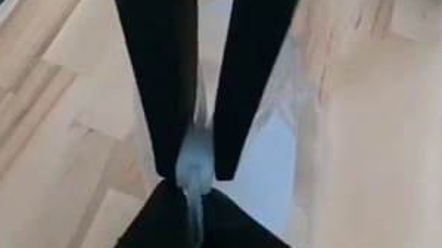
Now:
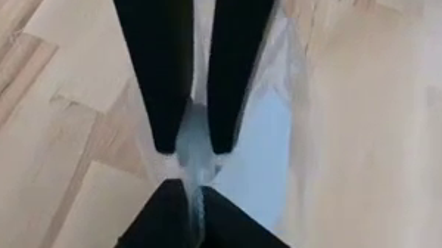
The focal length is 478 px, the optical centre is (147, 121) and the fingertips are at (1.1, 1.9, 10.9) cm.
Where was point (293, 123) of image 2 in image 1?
[299, 149]
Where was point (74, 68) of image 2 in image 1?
[92, 95]
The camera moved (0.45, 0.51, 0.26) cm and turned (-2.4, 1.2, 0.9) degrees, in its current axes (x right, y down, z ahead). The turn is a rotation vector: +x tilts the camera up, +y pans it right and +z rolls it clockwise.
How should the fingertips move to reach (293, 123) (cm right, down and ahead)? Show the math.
Same point in image 1: (299, 149)
Lens distortion: small
Without the rotation = (299, 149) rotated by (2.4, -1.2, -0.9) degrees = (288, 127)
Shift in x = 288 - 293 = -5 px, too small to triangulate
Estimated depth: about 35.1 cm
Right of the camera = (x - centre x) * depth / focal length = (293 - 147) * 35.1 / 478 = 10.7 cm
Down from the camera = (y - centre y) * depth / focal length = (123 - 121) * 35.1 / 478 = 0.1 cm
Offset = (right, down, depth) - fingertips = (10.7, 0.1, 35.1) - (1.1, 1.9, 10.9) = (9.6, -1.8, 24.2) cm
Would closing now pinch that exact spot? no
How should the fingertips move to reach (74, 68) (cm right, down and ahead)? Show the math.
Same point in image 1: (92, 95)
Lens distortion: small
Without the rotation = (92, 95) rotated by (2.4, -1.2, -0.9) degrees = (81, 76)
Shift in y = 76 - 68 = 8 px, too small to triangulate
Estimated depth: about 34.3 cm
Right of the camera = (x - centre x) * depth / focal length = (74 - 147) * 34.3 / 478 = -5.2 cm
Down from the camera = (y - centre y) * depth / focal length = (68 - 121) * 34.3 / 478 = -3.8 cm
Offset = (right, down, depth) - fingertips = (-5.2, -3.8, 34.3) - (1.1, 1.9, 10.9) = (-6.3, -5.7, 23.4) cm
Would closing now pinch that exact spot? no
